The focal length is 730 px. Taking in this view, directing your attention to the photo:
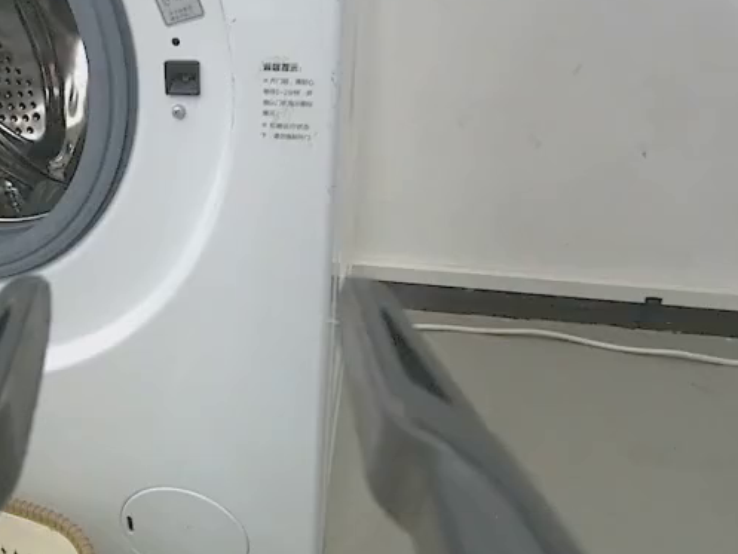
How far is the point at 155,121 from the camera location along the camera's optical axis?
17.96 inches

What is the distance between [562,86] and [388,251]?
306 mm

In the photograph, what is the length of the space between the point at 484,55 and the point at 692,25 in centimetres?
22.2

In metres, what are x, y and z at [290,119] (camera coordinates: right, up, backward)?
(-0.046, 0.093, -0.432)

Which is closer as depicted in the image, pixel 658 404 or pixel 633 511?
pixel 633 511

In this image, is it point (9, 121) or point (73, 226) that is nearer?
point (73, 226)

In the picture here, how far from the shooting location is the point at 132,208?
48.7cm

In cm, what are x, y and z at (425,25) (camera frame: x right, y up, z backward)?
(6.5, 30.9, -93.3)

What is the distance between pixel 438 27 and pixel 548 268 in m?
0.362

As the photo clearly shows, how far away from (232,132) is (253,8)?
0.075 metres

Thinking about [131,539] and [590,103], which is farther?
[590,103]

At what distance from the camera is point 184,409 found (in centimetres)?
54.8

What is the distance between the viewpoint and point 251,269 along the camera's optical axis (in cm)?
48.4

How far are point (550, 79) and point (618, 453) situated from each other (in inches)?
17.42

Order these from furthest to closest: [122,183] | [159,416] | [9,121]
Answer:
[9,121]
[159,416]
[122,183]

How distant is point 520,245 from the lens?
1.072m

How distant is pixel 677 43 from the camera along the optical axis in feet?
3.083

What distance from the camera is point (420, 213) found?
1.053 m

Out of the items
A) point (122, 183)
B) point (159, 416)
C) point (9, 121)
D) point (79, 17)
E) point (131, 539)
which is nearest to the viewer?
point (79, 17)

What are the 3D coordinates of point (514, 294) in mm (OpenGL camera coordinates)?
(193, -23, -1107)

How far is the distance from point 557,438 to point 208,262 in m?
0.575

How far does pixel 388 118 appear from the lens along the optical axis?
991 mm

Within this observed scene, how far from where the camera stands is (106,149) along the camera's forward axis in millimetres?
465
